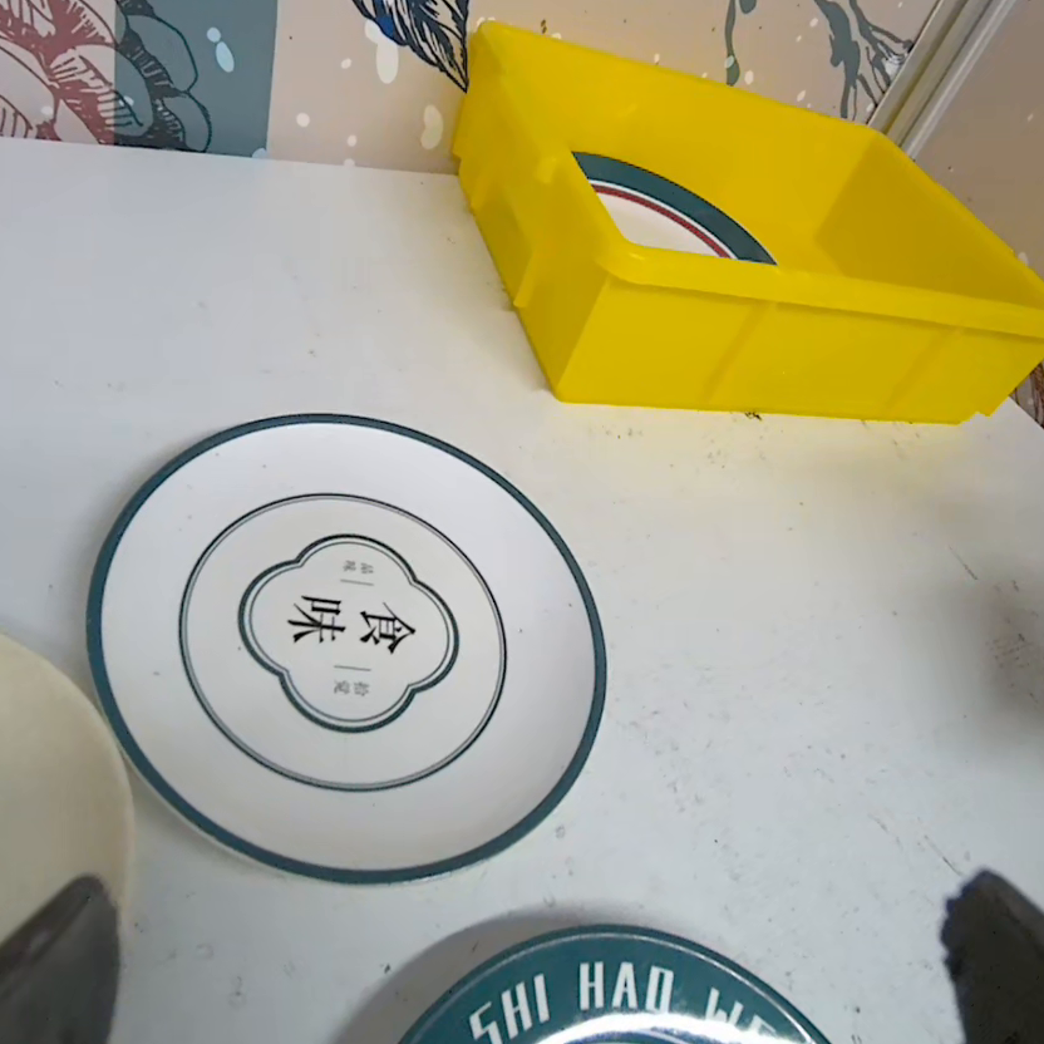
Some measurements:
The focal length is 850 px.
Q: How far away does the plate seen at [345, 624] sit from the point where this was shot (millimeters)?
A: 309 mm.
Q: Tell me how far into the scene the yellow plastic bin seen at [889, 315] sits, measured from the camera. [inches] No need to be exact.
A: 19 in.
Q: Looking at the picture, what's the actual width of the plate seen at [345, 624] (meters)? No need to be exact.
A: 0.18 m.
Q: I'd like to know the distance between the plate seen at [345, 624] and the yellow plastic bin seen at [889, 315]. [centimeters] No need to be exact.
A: 35 cm.
